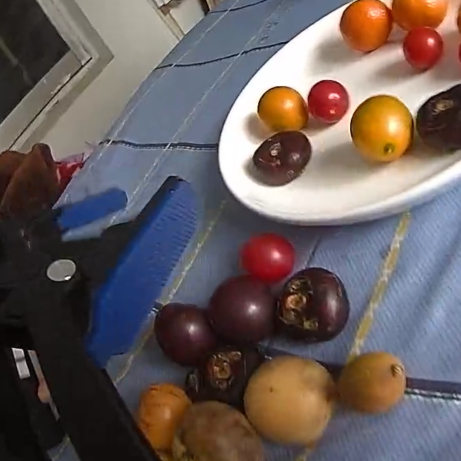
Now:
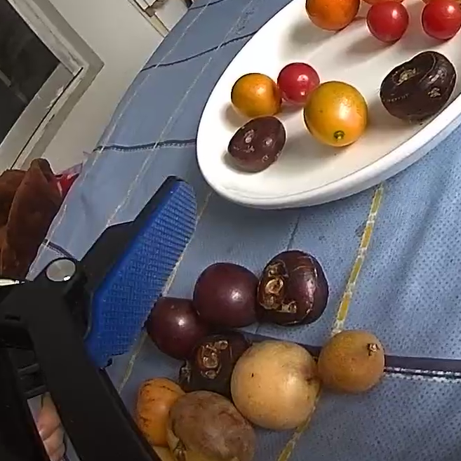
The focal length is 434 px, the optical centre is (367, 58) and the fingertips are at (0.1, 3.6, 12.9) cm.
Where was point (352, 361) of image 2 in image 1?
[373, 381]
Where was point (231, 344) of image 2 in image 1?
[245, 355]
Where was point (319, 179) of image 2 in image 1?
[346, 201]
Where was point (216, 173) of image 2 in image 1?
[238, 183]
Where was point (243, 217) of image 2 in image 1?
[264, 230]
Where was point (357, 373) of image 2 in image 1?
[377, 394]
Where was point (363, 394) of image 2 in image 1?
[382, 414]
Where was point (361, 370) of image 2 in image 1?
[382, 391]
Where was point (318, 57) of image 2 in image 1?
[349, 77]
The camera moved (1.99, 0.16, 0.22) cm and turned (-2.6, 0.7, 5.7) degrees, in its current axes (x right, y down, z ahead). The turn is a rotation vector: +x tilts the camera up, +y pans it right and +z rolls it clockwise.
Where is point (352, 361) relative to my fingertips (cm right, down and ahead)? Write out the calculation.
In image 1: (373, 381)
Lens distortion: too large to triangulate
Depth ≈ 13.8 cm
Right of the camera ≈ -0.6 cm
Down from the camera ≈ 11.7 cm
From the fingertips = (right, down, depth) − fingertips = (-0.6, 11.7, 13.8) − (0.1, 3.6, 12.9) = (-0.7, 8.1, 0.9) cm
If I closed now, would that point be between the fingertips? no
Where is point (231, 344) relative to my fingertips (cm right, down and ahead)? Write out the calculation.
In image 1: (245, 355)
Lens distortion: too large to triangulate
Depth ≈ 17.5 cm
Right of the camera ≈ -6.8 cm
Down from the camera ≈ 14.3 cm
From the fingertips = (right, down, depth) − fingertips = (-6.8, 14.3, 17.5) − (0.1, 3.6, 12.9) = (-6.9, 10.7, 4.6) cm
If I closed now, would that point be between the fingertips? no
